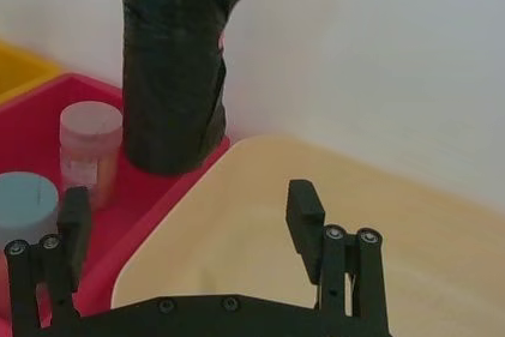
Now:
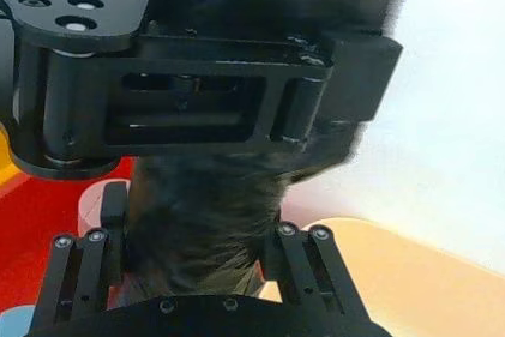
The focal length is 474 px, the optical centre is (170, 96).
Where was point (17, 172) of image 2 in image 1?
[9, 98]
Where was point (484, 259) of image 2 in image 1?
[383, 164]
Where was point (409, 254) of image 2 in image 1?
[326, 162]
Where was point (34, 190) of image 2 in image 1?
[19, 114]
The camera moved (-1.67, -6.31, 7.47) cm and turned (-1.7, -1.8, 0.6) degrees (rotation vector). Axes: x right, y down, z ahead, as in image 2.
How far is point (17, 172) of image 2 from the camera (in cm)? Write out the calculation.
Match in image 1: (9, 98)
Lens distortion: small
Without the rotation = (9, 98) rotated by (1.7, 1.8, -0.6) degrees = (25, 86)
Shift in y = 86 - 172 = -86 px
Pixels from centre = 86 - 96 = -10 px
Depth = (focal length * move down - pixels from centre * move ahead) / shift = (474 * (-6.31) - (-10) * 7.47) / (-86) = (-2990.94 - (-74.7)) / (-86) = -2916.24 / (-86) = 33.9 cm
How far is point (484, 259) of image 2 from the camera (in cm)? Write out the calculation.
Match in image 1: (383, 164)
Lens distortion: small
Without the rotation = (383, 164) rotated by (1.7, 1.8, -0.6) degrees = (401, 148)
Shift in y = 148 - 259 = -111 px
Pixels from centre = 148 - 96 = 52 px
Depth = (focal length * move down - pixels from centre * move ahead) / shift = (474 * (-6.31) - 52 * 7.47) / (-111) = (-2990.94 - 388.44) / (-111) = -3379.38 / (-111) = 30.4 cm
